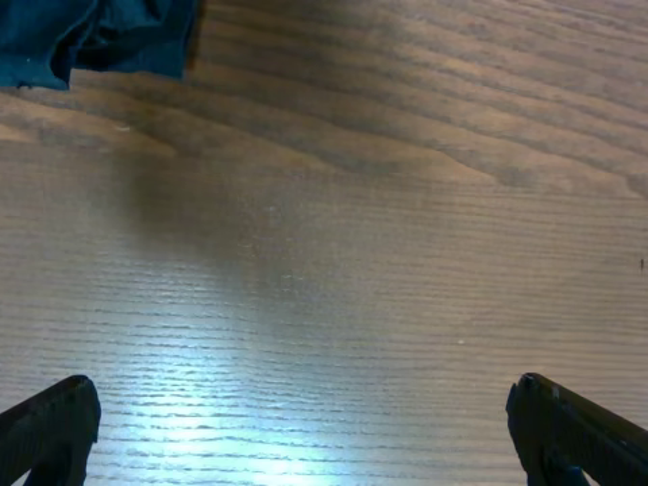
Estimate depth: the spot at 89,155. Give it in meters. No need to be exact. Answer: 0.19 m
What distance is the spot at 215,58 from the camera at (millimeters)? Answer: 199 mm
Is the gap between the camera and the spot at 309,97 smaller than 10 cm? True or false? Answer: False
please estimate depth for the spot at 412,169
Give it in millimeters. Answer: 221 mm
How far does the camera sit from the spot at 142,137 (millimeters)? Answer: 194 mm
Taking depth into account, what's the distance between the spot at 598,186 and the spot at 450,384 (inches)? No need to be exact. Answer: 5 in
